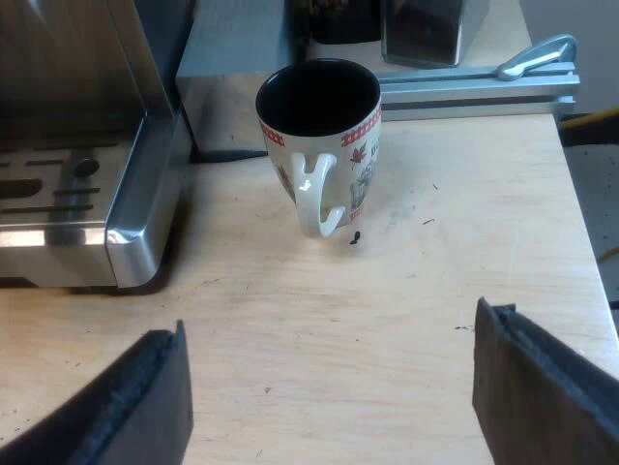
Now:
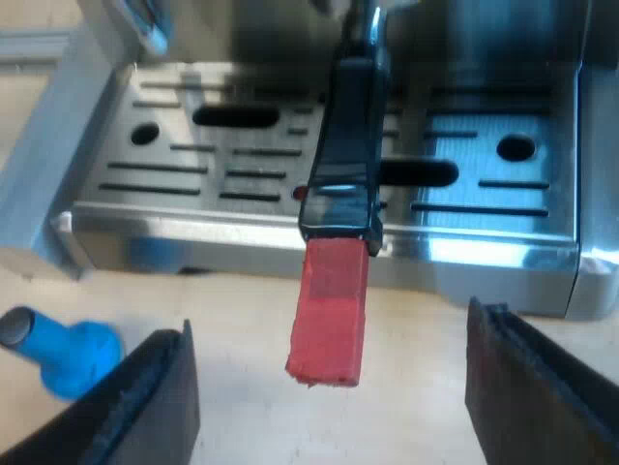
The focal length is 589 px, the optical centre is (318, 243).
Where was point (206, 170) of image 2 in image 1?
out of view
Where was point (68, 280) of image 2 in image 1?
out of view
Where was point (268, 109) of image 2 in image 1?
out of view
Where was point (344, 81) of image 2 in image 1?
out of view
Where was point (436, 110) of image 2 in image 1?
[39, 148]
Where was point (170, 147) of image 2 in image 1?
out of view
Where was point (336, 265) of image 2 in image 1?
out of view
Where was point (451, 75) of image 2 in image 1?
[57, 124]
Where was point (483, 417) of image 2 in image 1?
on the gripper
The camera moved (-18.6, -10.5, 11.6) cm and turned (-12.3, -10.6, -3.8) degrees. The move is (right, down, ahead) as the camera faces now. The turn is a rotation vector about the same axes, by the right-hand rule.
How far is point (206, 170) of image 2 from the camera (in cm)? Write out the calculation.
Match in image 1: out of view, so can't triangulate
Depth ≈ 35.5 cm
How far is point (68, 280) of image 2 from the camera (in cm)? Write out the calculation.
Match in image 1: out of view, so can't triangulate
Depth ≈ 40.2 cm
